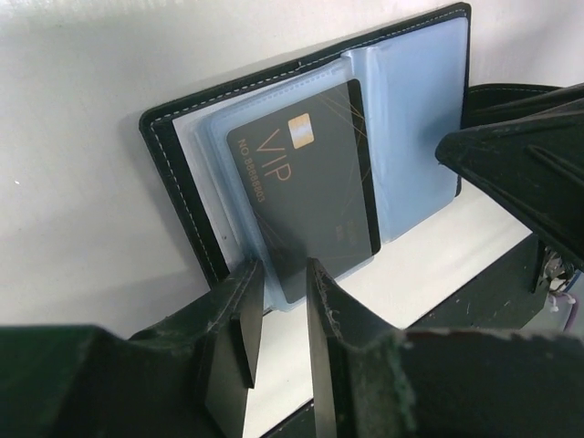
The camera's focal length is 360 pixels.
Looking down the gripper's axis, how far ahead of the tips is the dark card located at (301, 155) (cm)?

Close to 2.3 centimeters.

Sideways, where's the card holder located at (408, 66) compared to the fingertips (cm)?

Should be 5.2 centimeters to the right.

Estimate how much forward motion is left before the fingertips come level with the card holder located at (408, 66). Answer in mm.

66 millimeters or so.

